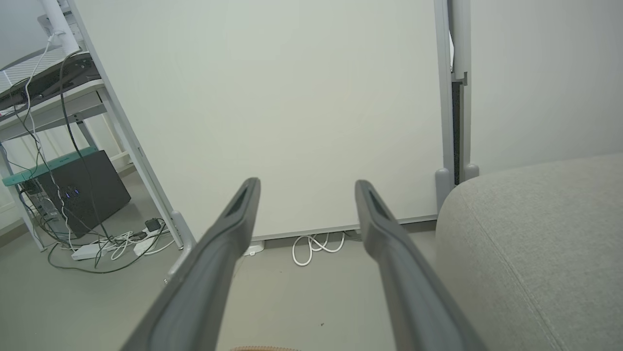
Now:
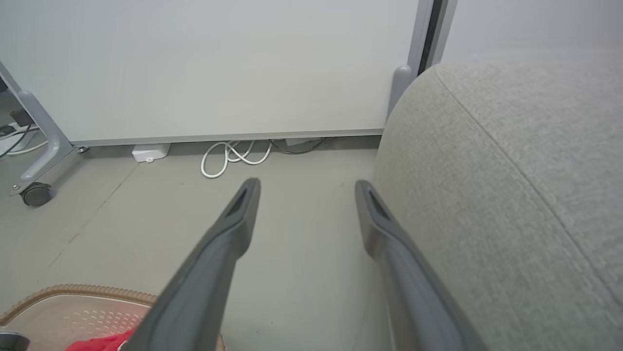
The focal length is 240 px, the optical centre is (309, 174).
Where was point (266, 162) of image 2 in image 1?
[342, 250]
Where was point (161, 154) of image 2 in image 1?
[261, 248]
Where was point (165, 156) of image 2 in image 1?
[263, 249]
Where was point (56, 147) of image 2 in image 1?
[189, 248]
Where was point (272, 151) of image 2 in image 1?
[346, 239]
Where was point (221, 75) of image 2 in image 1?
[309, 191]
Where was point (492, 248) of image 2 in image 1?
[496, 296]
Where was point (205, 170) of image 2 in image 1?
[296, 259]
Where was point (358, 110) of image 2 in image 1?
[412, 203]
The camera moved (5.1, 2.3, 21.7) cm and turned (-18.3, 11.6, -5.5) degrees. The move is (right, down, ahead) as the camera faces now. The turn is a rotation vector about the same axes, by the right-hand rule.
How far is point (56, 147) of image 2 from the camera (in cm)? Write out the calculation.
In image 1: (189, 248)
Lens distortion: too large to triangulate
Depth ≈ 66.3 cm
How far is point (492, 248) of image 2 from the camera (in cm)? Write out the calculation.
In image 1: (496, 296)
Lens distortion: too large to triangulate
Depth ≈ 12.3 cm
